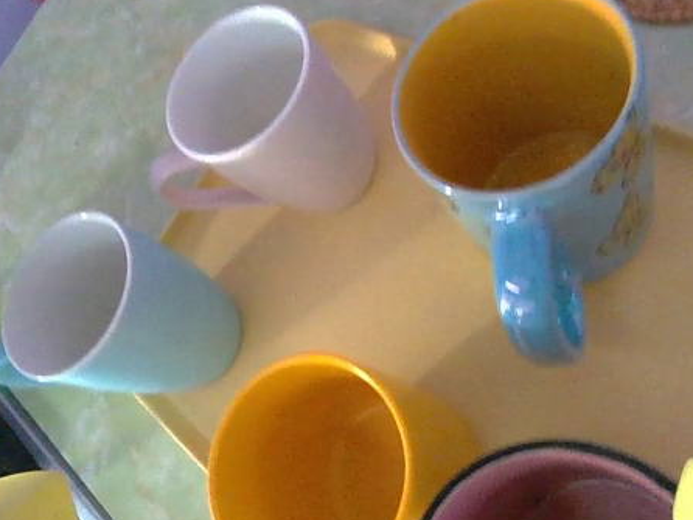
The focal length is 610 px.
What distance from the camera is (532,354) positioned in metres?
0.21

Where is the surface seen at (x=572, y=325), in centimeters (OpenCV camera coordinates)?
(9.5, 2.7, 25.1)

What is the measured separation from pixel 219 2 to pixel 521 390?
14.96 inches

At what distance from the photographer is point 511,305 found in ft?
0.64

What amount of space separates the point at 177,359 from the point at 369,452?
0.11 metres

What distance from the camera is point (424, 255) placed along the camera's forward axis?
323mm

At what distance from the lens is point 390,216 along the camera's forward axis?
34.0 cm

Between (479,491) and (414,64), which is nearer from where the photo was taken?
(479,491)

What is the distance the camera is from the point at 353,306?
0.33 metres

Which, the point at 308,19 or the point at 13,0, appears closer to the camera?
the point at 308,19

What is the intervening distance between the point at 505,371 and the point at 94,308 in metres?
0.22

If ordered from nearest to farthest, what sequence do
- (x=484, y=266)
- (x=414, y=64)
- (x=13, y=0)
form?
(x=414, y=64) < (x=484, y=266) < (x=13, y=0)

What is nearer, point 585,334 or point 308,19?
point 585,334

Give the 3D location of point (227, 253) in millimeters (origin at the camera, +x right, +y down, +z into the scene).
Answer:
(-75, -4, 387)

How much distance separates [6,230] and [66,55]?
0.568 feet

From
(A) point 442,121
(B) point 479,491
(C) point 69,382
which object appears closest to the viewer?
(B) point 479,491

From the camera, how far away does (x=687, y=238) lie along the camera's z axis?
10.42 inches

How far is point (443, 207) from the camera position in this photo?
12.87 inches

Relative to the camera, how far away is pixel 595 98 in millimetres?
256

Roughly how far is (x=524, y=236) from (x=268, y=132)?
124 millimetres

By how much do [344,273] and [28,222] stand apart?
310mm

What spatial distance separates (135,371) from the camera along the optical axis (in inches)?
11.66

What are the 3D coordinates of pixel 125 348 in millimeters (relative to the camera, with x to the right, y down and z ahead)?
(-101, 40, 278)
